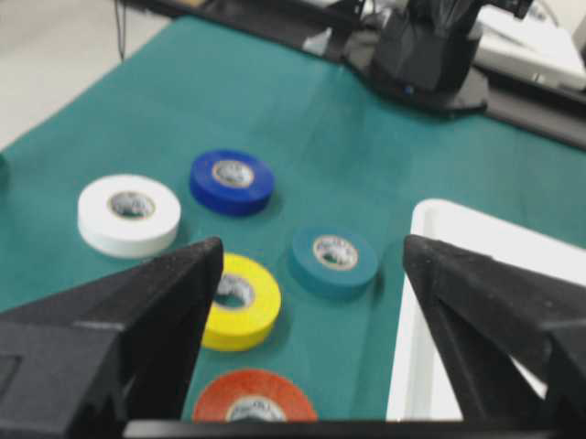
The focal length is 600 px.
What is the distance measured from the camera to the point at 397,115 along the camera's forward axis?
28.73 inches

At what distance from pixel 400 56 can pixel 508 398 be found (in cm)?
69.3

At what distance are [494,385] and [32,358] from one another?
86 millimetres

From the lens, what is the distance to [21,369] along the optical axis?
79 millimetres

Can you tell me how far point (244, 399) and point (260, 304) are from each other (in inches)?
3.06

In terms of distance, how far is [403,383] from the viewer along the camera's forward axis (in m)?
0.360

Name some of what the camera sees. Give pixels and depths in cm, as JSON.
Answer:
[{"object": "white roll", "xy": [129, 215], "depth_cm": 47.8}, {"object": "red roll", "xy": [255, 402], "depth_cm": 35.8}]

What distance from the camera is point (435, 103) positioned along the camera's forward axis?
0.740 meters

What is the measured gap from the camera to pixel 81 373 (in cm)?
7.9

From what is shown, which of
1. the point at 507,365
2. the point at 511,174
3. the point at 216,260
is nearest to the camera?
the point at 507,365

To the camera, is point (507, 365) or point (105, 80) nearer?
point (507, 365)

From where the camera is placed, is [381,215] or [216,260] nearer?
[216,260]

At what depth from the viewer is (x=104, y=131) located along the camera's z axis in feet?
1.809

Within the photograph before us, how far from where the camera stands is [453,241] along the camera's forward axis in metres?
0.528

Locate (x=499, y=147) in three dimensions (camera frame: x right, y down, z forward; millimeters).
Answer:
(260, -100, 736)

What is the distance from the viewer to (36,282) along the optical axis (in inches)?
15.93

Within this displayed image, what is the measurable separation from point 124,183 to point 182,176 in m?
0.068

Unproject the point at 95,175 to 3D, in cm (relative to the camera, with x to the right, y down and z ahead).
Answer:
(-16.3, -4.5, 50.3)
